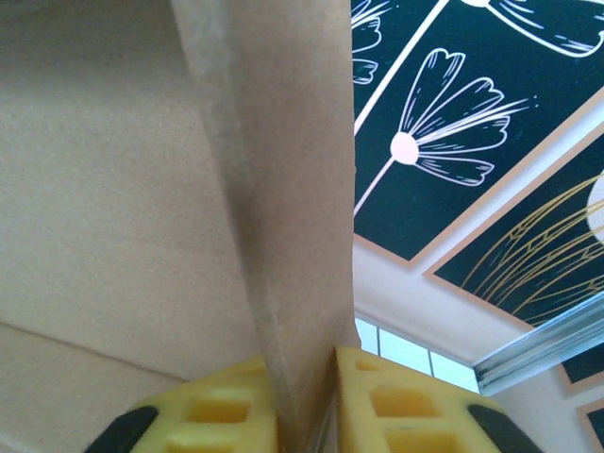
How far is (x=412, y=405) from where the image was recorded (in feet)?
0.23

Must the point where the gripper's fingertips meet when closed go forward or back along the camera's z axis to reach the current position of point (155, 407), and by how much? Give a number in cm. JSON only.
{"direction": "back", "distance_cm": 2.9}

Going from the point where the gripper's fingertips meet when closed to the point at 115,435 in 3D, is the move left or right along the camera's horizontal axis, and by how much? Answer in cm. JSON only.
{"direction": "left", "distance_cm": 3.1}

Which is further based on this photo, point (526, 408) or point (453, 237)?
point (526, 408)

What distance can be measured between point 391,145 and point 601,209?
0.27 m

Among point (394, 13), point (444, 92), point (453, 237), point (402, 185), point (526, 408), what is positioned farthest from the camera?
point (526, 408)

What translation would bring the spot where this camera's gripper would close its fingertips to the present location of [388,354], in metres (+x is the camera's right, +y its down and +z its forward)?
(0.125, 0.148, 0.454)

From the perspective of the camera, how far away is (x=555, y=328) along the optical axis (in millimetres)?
565

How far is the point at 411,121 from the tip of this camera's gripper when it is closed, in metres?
0.36

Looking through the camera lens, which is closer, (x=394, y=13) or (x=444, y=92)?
(x=394, y=13)

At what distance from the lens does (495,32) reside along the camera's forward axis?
33.7 cm

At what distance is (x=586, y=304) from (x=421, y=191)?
0.32 metres

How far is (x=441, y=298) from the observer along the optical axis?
0.57 m

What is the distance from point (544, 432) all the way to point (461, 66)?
0.53 metres

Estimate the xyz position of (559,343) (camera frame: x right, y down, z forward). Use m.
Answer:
(0.391, 0.171, 0.561)

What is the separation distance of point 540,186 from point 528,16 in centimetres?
18.9

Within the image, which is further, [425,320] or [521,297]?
[425,320]

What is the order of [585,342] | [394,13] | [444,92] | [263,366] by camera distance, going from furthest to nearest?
[585,342] → [444,92] → [394,13] → [263,366]

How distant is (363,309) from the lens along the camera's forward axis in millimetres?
583

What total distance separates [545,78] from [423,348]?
41.5 cm

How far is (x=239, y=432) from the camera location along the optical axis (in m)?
0.06

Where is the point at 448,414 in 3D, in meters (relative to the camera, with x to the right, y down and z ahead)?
(0.024, 0.030, 0.061)

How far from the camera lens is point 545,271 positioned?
0.51 m

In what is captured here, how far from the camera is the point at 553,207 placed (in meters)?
0.45

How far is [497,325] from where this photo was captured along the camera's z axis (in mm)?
591

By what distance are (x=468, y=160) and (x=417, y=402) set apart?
40.4cm

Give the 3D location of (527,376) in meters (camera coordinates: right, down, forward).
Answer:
(0.366, 0.236, 0.599)
